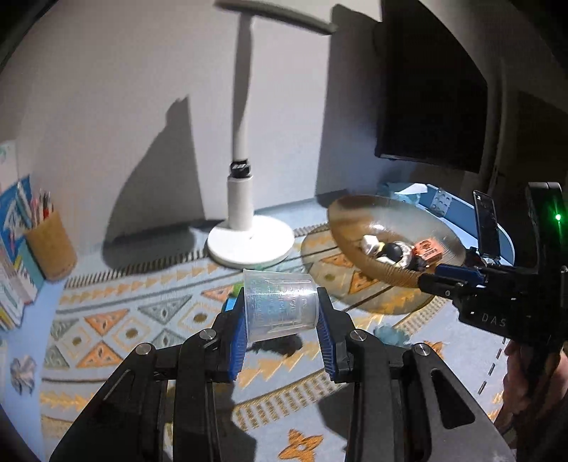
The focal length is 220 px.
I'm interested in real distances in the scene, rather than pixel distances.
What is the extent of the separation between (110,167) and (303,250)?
1.300 feet

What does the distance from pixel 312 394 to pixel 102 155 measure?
1.577 ft

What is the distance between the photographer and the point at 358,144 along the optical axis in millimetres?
512

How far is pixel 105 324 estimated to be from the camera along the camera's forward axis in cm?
21.0

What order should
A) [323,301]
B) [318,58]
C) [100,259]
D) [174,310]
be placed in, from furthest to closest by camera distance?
[318,58]
[100,259]
[174,310]
[323,301]

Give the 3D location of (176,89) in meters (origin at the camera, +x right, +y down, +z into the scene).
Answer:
(-0.184, -0.259, 0.286)

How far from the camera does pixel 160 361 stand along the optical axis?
0.062 metres

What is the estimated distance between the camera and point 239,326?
0.278ft

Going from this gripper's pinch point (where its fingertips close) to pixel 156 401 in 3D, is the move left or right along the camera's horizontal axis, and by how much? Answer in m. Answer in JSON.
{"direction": "left", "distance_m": 0.040}

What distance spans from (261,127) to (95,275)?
425mm

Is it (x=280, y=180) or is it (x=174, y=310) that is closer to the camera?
(x=174, y=310)

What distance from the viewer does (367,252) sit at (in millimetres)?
371

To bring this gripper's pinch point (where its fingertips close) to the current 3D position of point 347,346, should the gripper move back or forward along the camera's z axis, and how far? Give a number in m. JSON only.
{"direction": "back", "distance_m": 0.057}

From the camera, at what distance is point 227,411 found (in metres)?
0.155

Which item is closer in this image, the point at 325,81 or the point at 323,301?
the point at 323,301

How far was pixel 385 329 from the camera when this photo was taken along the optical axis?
9.42 inches

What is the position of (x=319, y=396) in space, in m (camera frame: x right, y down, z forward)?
(0.038, 0.158, 0.174)

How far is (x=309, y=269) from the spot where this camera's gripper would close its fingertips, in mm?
218

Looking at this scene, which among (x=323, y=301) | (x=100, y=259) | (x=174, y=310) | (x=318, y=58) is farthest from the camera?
(x=318, y=58)

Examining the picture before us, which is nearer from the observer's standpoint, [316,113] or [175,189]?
[175,189]

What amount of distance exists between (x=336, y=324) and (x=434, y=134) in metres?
0.662

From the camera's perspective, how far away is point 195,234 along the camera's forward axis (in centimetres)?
41.3

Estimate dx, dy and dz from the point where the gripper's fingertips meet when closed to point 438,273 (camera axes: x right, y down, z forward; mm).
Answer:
(168, 3, 56)

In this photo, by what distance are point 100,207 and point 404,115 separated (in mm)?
685

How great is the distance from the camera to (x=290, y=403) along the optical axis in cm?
16.7

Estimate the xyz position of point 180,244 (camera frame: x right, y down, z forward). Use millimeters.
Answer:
(-189, 13, 381)

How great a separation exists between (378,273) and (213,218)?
0.342 m
